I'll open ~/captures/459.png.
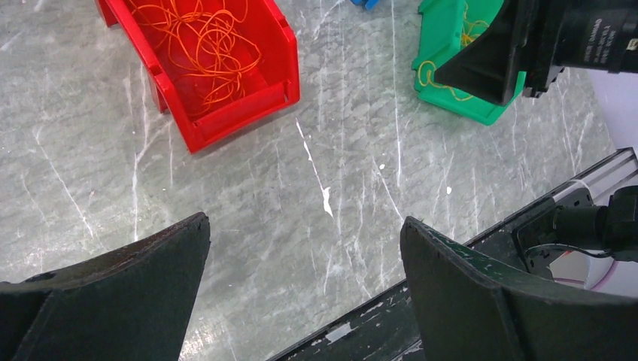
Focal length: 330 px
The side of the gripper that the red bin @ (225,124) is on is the left.
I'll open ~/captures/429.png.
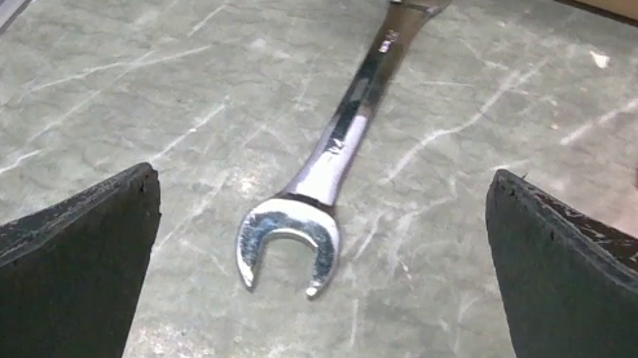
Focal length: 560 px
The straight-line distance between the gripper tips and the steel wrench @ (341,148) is 14 centimetres.
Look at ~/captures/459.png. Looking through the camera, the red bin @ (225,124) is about 29 centimetres away.
